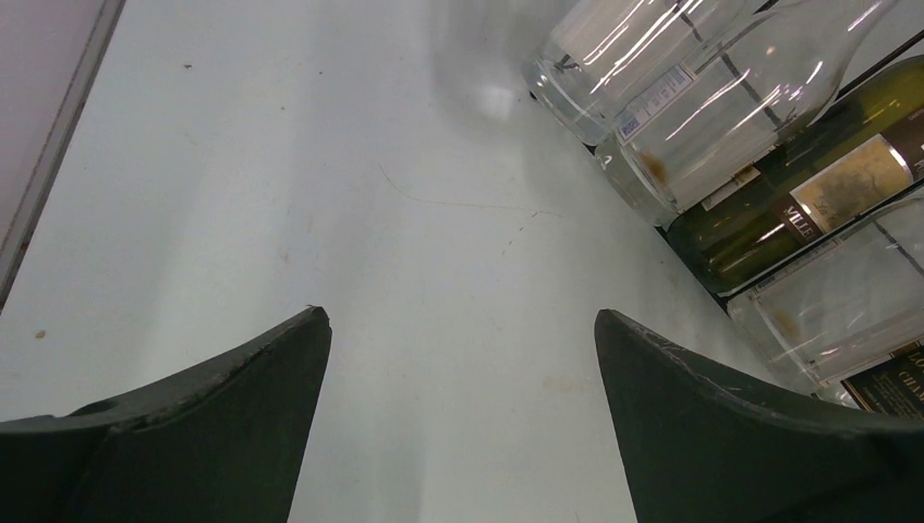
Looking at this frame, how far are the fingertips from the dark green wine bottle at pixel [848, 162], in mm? 315
